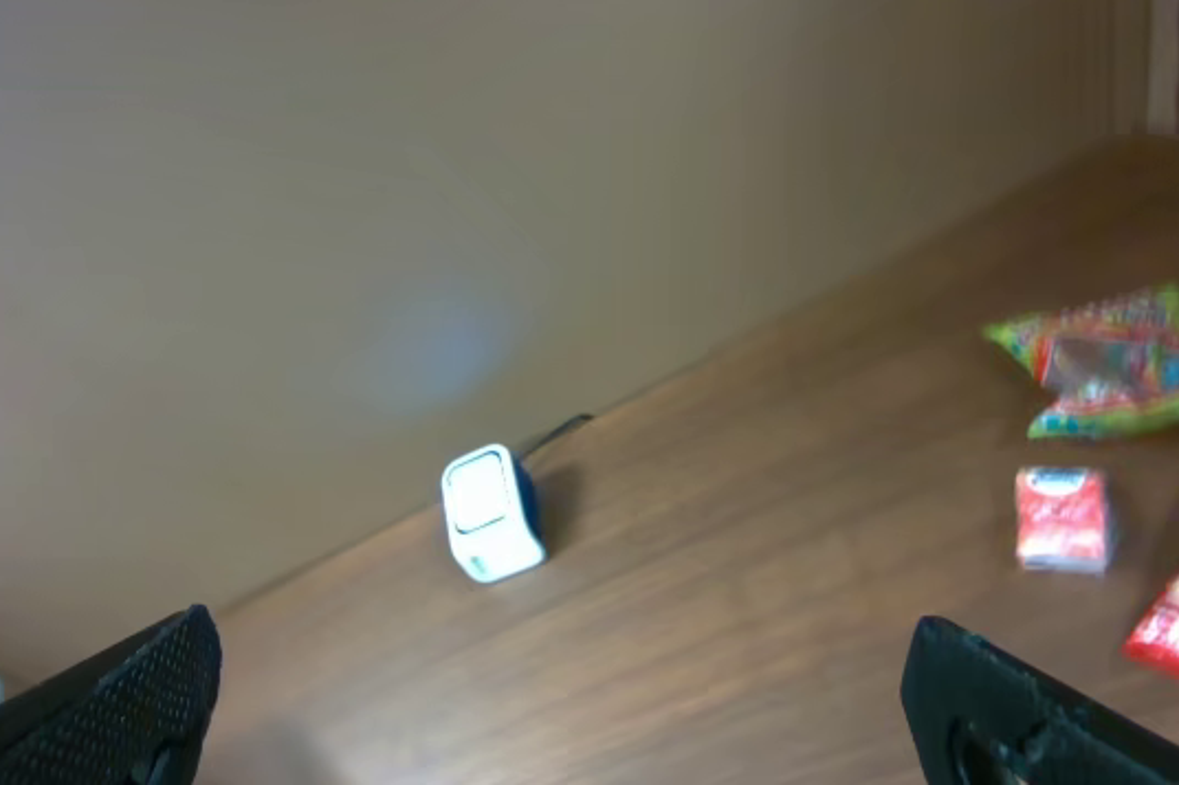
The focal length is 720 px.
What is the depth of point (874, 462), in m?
0.648
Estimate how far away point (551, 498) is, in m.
0.827
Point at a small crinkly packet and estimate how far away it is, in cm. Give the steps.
Pixel: (1063, 502)
Opposite edges: (1065, 469), (1065, 570)
Size in the image = 570 − 469 = 101 px
Real size ≈ 7.3 cm
Distance from the camera = focal length × real size / size in the image = 720 × 7.3 / 101 = 52.0 cm
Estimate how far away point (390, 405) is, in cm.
82.2
